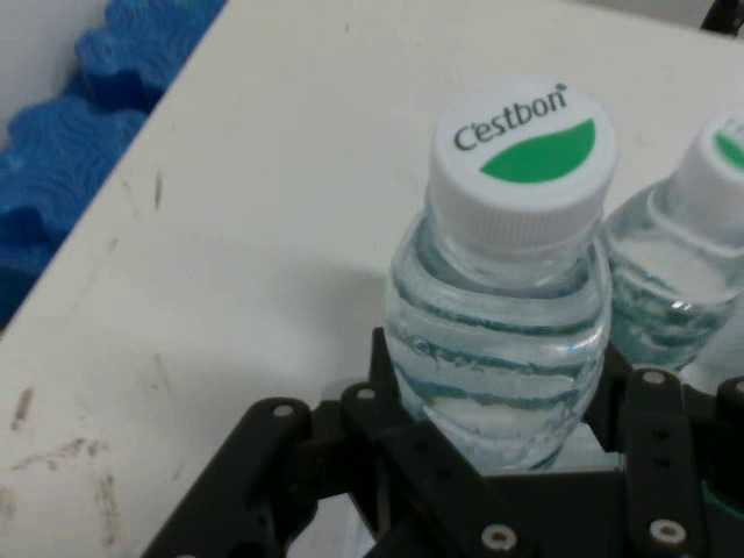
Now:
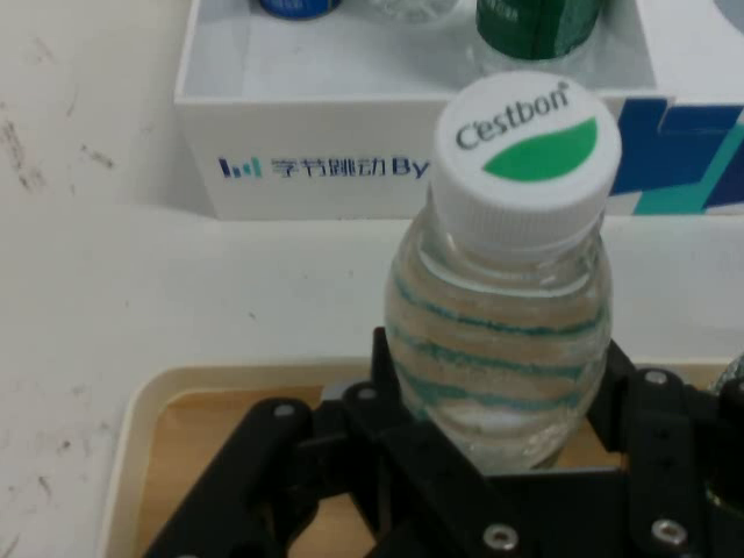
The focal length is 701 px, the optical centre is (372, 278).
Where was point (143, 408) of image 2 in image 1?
out of view
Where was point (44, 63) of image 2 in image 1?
[161, 391]
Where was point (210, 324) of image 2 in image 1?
out of view
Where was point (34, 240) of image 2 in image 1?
out of view
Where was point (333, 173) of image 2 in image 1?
out of view
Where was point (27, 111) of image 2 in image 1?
[130, 458]
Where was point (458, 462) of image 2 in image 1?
on the gripper
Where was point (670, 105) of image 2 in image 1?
out of view
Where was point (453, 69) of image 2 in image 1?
hidden
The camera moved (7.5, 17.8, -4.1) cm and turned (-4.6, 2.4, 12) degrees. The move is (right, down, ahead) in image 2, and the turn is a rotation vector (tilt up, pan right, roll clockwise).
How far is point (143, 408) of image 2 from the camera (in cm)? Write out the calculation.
Same point in image 1: out of view, so can't triangulate
Estimated depth ≈ 29.4 cm
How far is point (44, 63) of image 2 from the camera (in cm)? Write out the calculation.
Same point in image 1: (161, 391)
Lens distortion: small
Corrected for the turn = (161, 391) rotated by (4.6, -2.4, -12) degrees = (154, 380)
Parallax in y = 380 - 63 = 317 px
Pixels from centre = 380 - 278 = 102 px
Depth = (focal length * move down - pixels from centre * move ahead) / parallax = (701 * 17.8 - 102 * (-4.1)) / 317 = (12477.8 - (-418.2)) / 317 = 12896 / 317 = 40.7 cm
